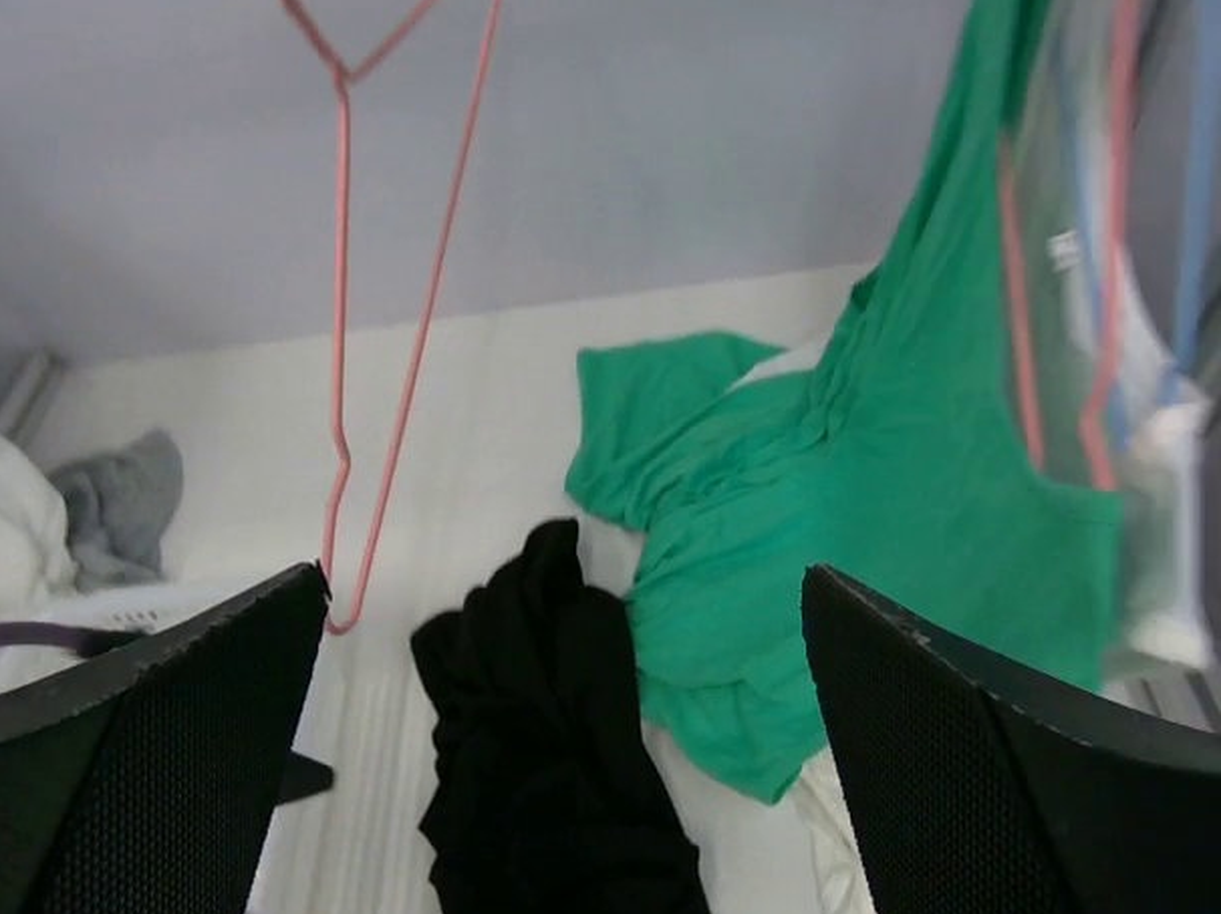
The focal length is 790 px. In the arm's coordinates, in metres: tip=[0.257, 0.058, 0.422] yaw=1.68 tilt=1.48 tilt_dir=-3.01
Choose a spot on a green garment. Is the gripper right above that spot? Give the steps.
Green garment: pixel (879, 464)
Where the gripper would land: (690, 868)
Gap right in the picture ~ 0.140 m
Gap up in the picture ~ 0.216 m
Picture right, in the arm's axes = (cos(yaw), sin(yaw)) = (cos(1.68), sin(1.68)) = (-0.109, 0.994)
Picture up, in the arm's axes = (-sin(yaw), cos(yaw)) = (-0.994, -0.109)
Move = gap right * picture right + gap up * picture up = 0.140 * (-0.109, 0.994) + 0.216 * (-0.994, -0.109) = (-0.230, 0.116) m
New position = tip + move = (0.257, 0.058) + (-0.230, 0.116) = (0.027, 0.174) m
Distance to move = sqrt((-0.230)**2 + 0.116**2) = 0.258 m
Lined up (within 0.02 m)? 0.258 >= 0.02, so no
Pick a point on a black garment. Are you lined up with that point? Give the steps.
Black garment: pixel (551, 822)
Where the gripper would land: (690, 868)
Gap right in the picture ~ -0.083 m
Gap up in the picture ~ 0.026 m
Picture right, in the arm's axes = (cos(yaw), sin(yaw)) = (cos(1.68), sin(1.68)) = (-0.109, 0.994)
Picture up, in the arm's axes = (-sin(yaw), cos(yaw)) = (-0.994, -0.109)
Move = gap right * picture right + gap up * picture up = -0.083 * (-0.109, 0.994) + 0.026 * (-0.994, -0.109) = (-0.017, -0.085) m
New position = tip + move = (0.257, 0.058) + (-0.017, -0.085) = (0.240, -0.027) m
Distance to move = sqrt((-0.017)**2 + (-0.085)**2) = 0.087 m
Lined up (within 0.02 m)? 0.087 >= 0.02, so no
